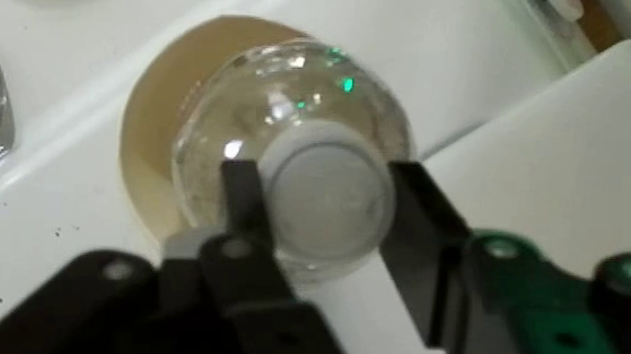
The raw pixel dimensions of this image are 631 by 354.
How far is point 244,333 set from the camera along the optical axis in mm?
99

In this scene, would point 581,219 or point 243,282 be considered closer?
point 243,282

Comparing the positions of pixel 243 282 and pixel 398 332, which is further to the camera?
pixel 398 332

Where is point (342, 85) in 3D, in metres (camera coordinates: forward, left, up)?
(0.187, -0.006, 0.021)

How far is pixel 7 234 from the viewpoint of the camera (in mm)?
391

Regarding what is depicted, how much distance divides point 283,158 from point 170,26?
0.26 metres

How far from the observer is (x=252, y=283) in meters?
0.12

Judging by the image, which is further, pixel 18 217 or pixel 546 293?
pixel 18 217

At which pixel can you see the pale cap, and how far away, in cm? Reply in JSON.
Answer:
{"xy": [328, 191], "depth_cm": 16.2}

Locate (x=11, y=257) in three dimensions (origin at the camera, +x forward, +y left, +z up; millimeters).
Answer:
(392, 154, -42)

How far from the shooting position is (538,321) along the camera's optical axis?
0.357 ft

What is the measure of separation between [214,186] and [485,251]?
7.0 cm

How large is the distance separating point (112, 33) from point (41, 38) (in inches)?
1.54

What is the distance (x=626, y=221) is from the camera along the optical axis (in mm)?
368

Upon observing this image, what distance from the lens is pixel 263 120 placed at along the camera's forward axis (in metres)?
0.18

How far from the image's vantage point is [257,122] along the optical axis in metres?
0.18

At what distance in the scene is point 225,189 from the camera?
152 mm

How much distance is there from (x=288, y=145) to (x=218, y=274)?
4.7 centimetres
